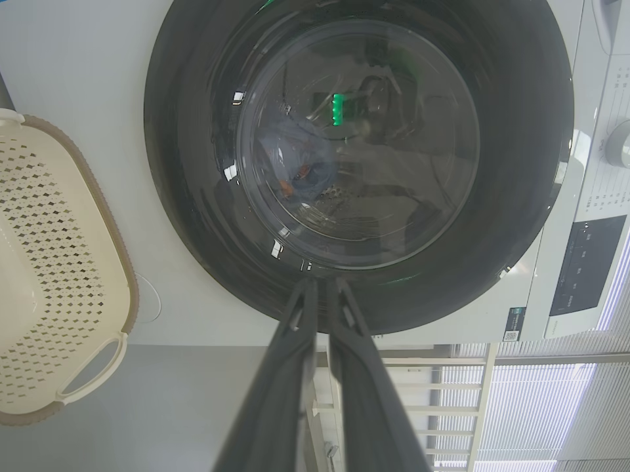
Can you estimate how far pixel (524, 264) is from pixel (4, 198) (mm)? Number only. 707
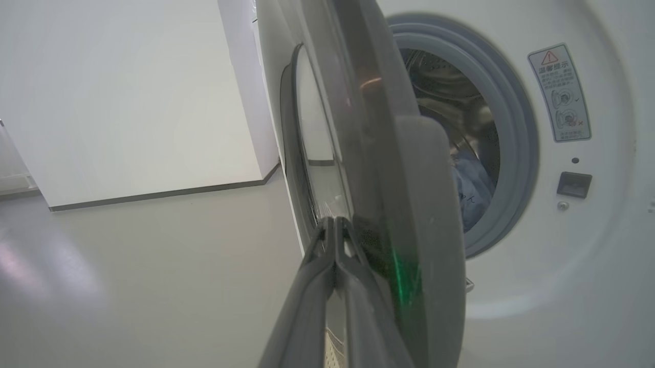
Can you estimate how far pixel (260, 240) is from pixel (511, 115) (mm)? Number only. 1089
